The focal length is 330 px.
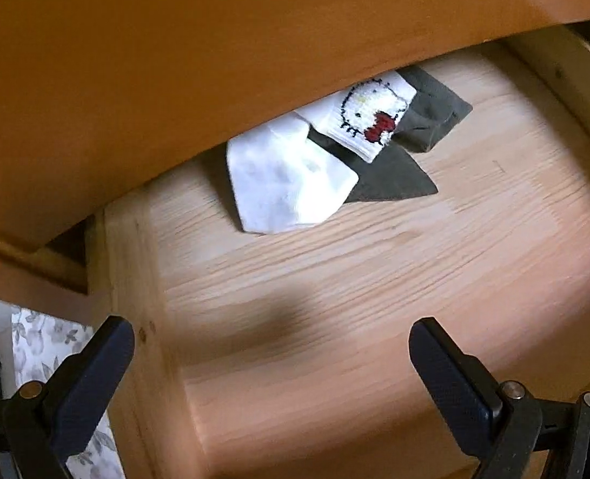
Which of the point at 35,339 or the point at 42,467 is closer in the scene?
the point at 42,467

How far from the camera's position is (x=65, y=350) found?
1.343 ft

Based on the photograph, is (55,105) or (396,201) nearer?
(55,105)

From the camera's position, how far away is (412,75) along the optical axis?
18.5cm

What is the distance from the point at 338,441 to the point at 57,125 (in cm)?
18.6

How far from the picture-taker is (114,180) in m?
0.115

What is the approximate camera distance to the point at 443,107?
18.6 cm

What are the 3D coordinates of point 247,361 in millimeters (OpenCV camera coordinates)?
(-26, 68, 176)

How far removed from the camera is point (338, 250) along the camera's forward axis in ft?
0.607

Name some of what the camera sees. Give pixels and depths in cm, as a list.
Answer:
- pulled-out orange wooden drawer [378,286]: 17.4 cm

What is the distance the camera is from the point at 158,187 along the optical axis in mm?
230

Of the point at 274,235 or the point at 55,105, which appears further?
the point at 274,235

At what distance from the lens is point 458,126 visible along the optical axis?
0.190 meters

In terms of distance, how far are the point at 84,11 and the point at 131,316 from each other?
0.148 meters

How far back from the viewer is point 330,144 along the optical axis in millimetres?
182

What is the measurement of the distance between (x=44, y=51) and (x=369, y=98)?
0.157 meters

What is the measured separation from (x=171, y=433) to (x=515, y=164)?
253 millimetres

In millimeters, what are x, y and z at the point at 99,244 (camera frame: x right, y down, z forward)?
(-105, 4, 156)
